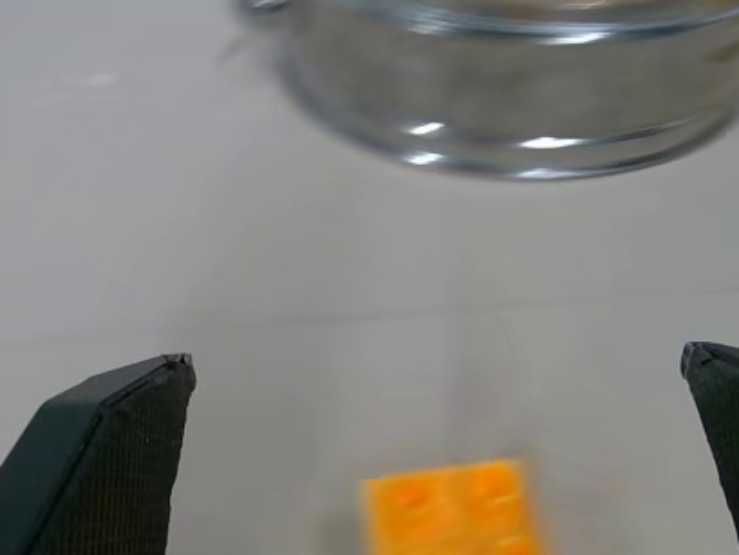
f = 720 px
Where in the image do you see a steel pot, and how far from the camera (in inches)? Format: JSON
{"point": [524, 73], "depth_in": 10.2}

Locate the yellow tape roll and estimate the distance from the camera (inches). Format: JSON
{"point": null, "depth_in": null}

